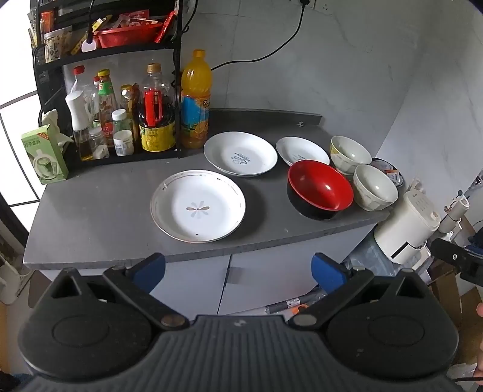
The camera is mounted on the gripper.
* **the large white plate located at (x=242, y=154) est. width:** 201 millimeters
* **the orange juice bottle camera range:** 484 millimeters
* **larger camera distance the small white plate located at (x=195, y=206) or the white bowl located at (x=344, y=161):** The white bowl
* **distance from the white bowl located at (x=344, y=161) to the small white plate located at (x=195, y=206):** 450 millimeters
